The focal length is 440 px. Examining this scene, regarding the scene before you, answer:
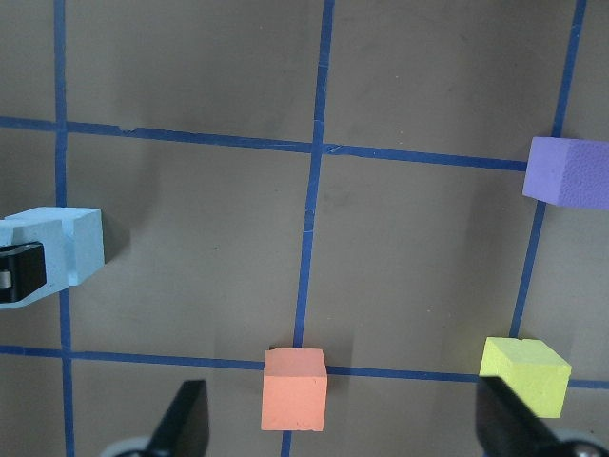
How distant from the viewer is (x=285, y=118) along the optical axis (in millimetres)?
428

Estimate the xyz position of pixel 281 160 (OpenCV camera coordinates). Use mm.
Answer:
(-25, -67, 437)

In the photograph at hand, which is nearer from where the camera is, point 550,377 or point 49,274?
point 49,274

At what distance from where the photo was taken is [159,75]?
41.5 cm

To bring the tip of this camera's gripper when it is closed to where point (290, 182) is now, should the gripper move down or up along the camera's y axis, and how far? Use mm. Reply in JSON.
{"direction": "up", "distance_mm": 104}

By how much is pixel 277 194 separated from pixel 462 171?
0.19 metres

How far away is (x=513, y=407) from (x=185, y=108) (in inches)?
15.11

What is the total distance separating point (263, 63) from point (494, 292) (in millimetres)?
337

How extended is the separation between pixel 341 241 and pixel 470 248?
137 millimetres

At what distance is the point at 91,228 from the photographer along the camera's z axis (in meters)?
0.42

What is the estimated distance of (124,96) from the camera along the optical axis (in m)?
0.42

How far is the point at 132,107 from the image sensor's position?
0.42m

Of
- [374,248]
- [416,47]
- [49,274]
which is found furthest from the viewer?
[374,248]

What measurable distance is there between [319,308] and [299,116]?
0.20 meters

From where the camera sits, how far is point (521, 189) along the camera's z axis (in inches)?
17.83

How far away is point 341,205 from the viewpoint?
0.45 m

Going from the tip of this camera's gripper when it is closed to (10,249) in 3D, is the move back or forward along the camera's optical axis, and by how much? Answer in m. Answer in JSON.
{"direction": "forward", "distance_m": 0.149}

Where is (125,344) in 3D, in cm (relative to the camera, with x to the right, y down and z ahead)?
(-19.4, 12.4, 47.4)

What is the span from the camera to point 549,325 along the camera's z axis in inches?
19.22

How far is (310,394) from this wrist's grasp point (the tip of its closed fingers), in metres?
0.29

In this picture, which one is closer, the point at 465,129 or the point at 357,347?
the point at 465,129

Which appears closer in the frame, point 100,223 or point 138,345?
point 100,223

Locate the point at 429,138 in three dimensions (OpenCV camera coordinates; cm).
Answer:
(12.2, -8.9, 43.8)

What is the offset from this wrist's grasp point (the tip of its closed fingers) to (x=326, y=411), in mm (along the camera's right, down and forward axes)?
(11, 150, 341)

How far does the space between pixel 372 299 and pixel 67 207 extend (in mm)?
325

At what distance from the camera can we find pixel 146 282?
1.506ft

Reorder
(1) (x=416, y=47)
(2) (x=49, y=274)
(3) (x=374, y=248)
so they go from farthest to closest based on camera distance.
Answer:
(3) (x=374, y=248) → (1) (x=416, y=47) → (2) (x=49, y=274)
